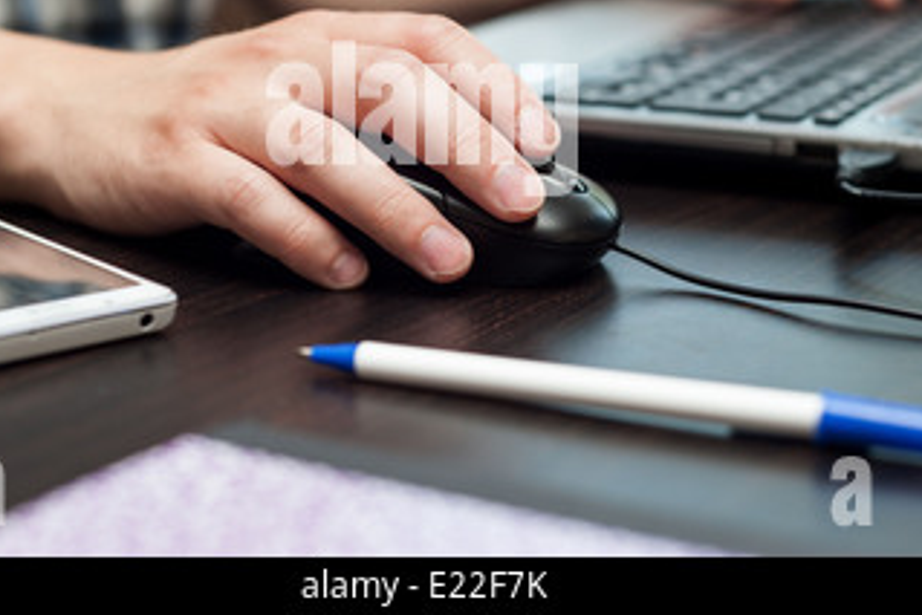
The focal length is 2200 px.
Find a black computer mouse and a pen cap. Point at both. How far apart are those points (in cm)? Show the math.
Black computer mouse: at (536, 238), depth ≈ 55.3 cm
Pen cap: at (911, 428), depth ≈ 45.3 cm
Offset across the image ≈ 8.1 cm
Depth offset = 55.3 - 45.3 = 10.0 cm
Straight-line distance = √(offset across the image² + depth offset²) = √(8.1² + 10.0²) = 12.9 cm
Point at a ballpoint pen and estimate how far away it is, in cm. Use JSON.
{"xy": [677, 399], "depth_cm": 47.1}
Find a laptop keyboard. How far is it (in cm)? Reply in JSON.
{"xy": [799, 62], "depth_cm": 75.5}
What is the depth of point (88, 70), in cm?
63.5
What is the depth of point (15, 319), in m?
0.510
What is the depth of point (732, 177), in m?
0.669
